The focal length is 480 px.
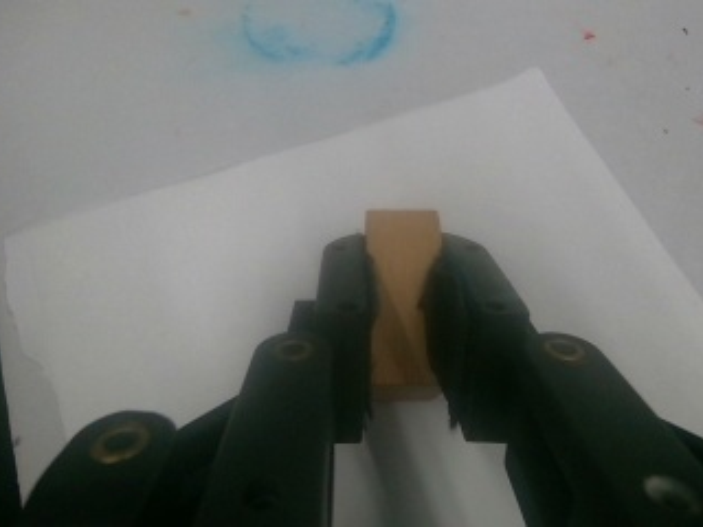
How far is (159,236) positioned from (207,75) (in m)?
0.053

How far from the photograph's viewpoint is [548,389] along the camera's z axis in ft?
0.207

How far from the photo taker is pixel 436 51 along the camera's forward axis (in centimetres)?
14.5

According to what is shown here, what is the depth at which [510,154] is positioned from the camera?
130 millimetres

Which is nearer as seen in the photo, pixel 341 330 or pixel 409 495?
pixel 341 330

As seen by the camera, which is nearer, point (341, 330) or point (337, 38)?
point (341, 330)

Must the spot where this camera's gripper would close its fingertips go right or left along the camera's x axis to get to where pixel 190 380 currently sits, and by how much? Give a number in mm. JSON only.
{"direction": "left", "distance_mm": 47}

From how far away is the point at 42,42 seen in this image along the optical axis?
147 millimetres

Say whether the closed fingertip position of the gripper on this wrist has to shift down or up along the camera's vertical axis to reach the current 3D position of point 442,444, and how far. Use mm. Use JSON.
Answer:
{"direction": "down", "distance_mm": 30}

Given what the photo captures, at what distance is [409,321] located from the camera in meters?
0.093

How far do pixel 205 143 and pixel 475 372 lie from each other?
0.096 metres

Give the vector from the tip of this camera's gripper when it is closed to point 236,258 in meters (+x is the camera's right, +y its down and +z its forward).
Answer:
(-0.040, -0.010, 0.007)

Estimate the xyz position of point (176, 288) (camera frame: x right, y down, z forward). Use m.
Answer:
(-0.042, 0.006, 0.116)

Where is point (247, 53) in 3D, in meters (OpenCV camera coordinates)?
(-0.032, -0.064, 0.145)

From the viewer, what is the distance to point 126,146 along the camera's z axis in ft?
0.434

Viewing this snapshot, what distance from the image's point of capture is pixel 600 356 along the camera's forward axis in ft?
0.225

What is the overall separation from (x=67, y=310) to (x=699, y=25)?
0.203m

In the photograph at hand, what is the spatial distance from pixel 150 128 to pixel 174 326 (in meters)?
0.059

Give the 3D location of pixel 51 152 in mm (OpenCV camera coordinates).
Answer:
(-82, -30, 131)

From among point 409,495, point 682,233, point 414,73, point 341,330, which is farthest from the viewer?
point 414,73

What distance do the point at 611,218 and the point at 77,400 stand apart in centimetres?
13.6

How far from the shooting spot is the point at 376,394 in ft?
0.301

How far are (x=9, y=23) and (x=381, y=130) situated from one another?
4.82 inches

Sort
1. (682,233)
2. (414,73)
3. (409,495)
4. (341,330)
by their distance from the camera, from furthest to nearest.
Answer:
(414,73), (682,233), (409,495), (341,330)

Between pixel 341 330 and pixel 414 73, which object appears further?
pixel 414 73

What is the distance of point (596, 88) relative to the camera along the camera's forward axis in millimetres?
140

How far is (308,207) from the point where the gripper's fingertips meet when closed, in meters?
0.034
